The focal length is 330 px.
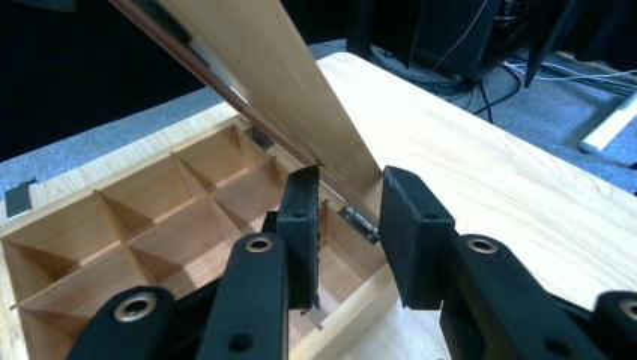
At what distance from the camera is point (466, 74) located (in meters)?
1.497

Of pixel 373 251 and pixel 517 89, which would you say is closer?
pixel 373 251

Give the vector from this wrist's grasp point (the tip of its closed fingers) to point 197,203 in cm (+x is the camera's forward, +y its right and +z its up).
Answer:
(14.9, -10.5, -1.2)

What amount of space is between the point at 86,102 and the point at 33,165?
1.103ft

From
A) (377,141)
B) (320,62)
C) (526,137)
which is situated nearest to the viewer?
(377,141)

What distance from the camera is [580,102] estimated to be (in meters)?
1.484

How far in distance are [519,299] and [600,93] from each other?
6.594ft

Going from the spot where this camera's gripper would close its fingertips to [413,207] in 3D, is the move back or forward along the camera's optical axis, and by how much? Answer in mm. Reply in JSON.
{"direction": "back", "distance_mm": 34}

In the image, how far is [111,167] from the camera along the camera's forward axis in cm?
39.7

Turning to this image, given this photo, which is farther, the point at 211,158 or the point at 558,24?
the point at 558,24

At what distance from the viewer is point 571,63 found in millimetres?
1689

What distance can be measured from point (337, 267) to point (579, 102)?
1.728 meters

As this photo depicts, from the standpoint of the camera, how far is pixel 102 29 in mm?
1124

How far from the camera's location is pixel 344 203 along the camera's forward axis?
0.851 ft

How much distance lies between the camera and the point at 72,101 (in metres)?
1.207

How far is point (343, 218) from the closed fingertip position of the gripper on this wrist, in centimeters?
14.3

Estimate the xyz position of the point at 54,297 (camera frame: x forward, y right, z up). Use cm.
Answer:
(22.1, -17.9, -8.1)

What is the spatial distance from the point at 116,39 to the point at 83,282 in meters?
1.237

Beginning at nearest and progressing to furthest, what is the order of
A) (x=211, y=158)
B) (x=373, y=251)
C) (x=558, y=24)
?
(x=373, y=251) → (x=211, y=158) → (x=558, y=24)

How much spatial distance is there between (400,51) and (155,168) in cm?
133.0

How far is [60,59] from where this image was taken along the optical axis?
110.4 cm

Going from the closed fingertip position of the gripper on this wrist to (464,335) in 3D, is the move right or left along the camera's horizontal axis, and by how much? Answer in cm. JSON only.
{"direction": "right", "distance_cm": 2.1}

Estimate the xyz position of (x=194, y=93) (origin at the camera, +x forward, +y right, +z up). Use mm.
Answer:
(1607, -609, 424)

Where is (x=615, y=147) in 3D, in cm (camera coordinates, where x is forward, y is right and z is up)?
(128.3, 117.5, 12.6)

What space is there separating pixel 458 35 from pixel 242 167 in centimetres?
136.3

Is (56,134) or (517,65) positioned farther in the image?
(517,65)

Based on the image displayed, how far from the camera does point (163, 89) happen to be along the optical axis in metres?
1.403
